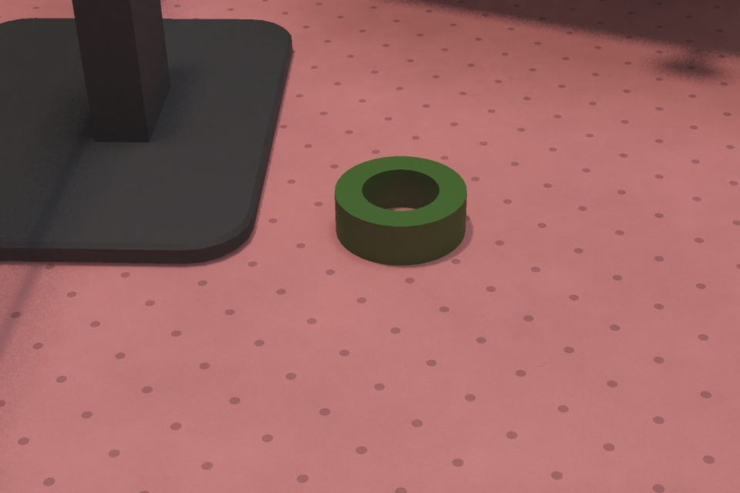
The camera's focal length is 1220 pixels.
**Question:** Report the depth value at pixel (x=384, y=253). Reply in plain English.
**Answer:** That's 488 millimeters.

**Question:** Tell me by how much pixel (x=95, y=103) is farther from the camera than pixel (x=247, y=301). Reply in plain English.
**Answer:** Pixel (x=95, y=103) is farther by 73 millimeters.

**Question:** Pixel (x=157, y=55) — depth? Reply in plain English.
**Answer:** Looks like 570 millimeters.

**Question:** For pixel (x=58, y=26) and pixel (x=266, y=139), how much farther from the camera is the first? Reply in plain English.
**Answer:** About 103 millimeters.

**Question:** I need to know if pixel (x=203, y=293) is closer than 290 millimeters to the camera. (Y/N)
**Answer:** N

